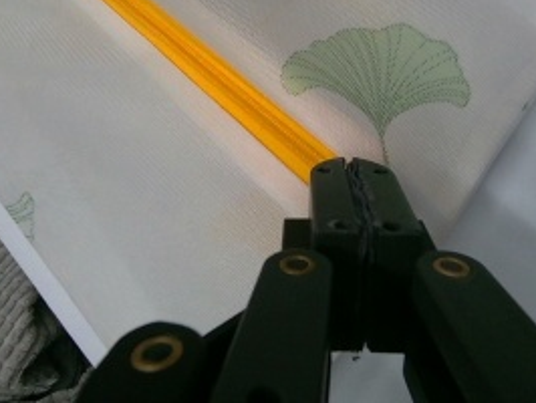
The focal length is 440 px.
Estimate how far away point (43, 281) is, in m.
0.166
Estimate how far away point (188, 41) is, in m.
0.171
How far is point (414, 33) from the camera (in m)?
0.149
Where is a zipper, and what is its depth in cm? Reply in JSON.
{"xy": [285, 136], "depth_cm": 14.8}
